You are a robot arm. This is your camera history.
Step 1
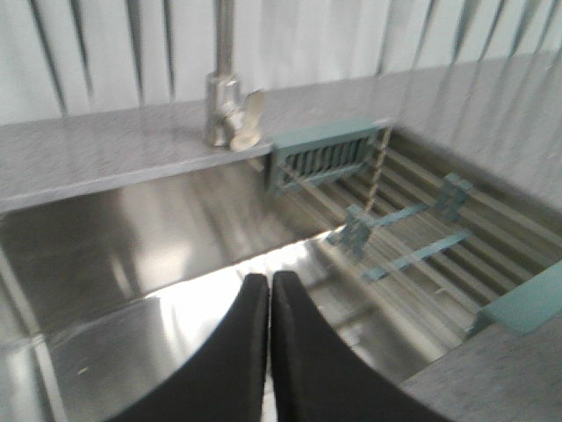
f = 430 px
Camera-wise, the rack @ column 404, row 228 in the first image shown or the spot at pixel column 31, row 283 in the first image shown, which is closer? the spot at pixel column 31, row 283 in the first image shown
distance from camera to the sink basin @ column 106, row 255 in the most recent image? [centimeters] 53.7 centimetres
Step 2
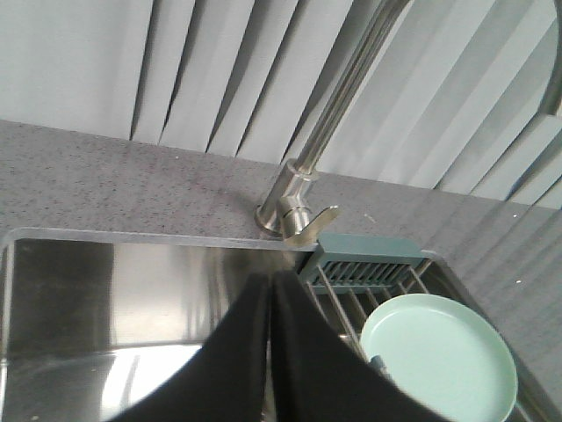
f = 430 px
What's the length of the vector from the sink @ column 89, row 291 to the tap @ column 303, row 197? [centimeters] 25.9 centimetres
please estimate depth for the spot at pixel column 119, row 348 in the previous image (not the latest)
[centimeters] 51.2 centimetres
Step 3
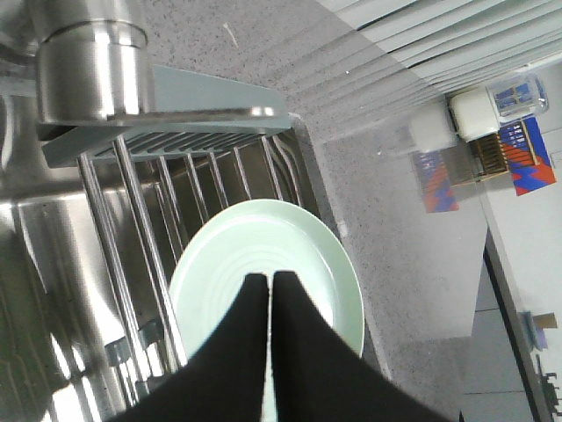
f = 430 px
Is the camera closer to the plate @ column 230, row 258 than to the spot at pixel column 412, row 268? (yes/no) yes
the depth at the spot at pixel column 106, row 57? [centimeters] 15.8 centimetres
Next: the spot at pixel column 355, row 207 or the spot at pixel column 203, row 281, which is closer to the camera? the spot at pixel column 203, row 281
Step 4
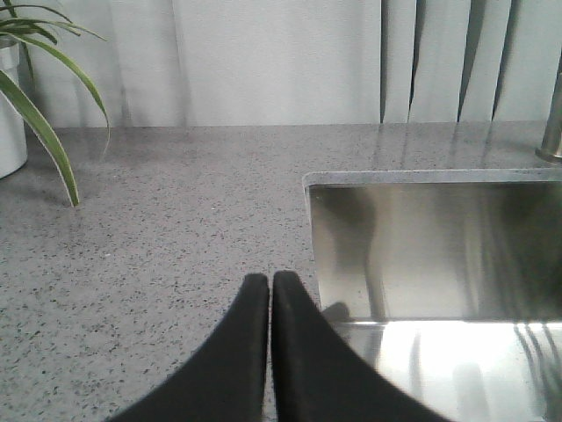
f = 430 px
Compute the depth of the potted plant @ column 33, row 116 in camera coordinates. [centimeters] 40.5 centimetres
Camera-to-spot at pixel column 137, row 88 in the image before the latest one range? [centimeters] 16.3 centimetres
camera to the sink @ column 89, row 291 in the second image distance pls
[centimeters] 46.9 centimetres
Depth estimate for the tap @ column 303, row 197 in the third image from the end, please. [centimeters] 51.7 centimetres
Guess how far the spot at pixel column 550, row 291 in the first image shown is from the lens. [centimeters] 40.0 centimetres
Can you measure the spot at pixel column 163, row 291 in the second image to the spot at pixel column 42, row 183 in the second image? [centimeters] 17.9 centimetres
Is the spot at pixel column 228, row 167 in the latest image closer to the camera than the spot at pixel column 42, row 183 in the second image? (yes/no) no
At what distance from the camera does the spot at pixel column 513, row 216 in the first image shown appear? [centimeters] 55.1 centimetres
